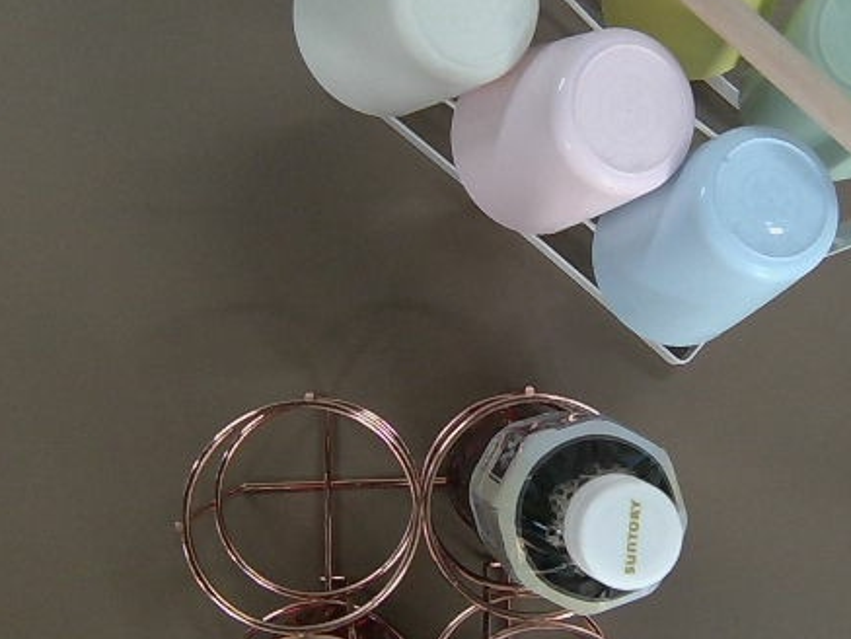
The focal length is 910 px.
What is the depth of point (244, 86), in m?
0.454
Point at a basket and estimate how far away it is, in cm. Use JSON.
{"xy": [298, 517], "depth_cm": 44.7}
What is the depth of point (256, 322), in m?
0.449
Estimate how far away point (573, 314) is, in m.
0.471
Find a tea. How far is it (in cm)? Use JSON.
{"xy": [583, 503], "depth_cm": 26.0}
